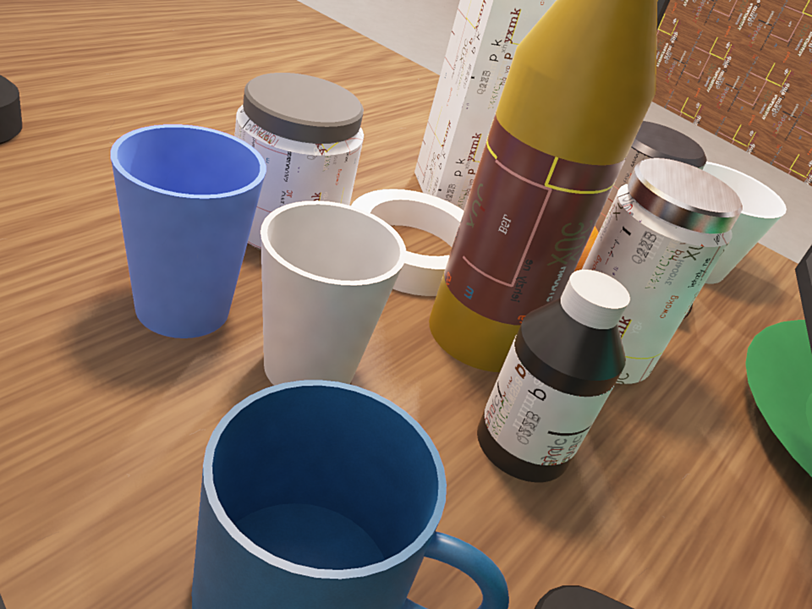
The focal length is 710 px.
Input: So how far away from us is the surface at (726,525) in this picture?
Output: Approximately 39.7 centimeters
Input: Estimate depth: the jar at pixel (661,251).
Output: Approximately 40.6 centimeters
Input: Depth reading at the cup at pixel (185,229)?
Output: Approximately 35.8 centimeters
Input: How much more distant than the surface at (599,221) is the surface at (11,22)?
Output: Approximately 17.5 centimeters
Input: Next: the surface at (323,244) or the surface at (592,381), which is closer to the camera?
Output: The surface at (592,381)
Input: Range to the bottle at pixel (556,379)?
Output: Approximately 34.6 centimeters
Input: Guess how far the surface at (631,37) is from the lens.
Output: Approximately 33.8 centimeters
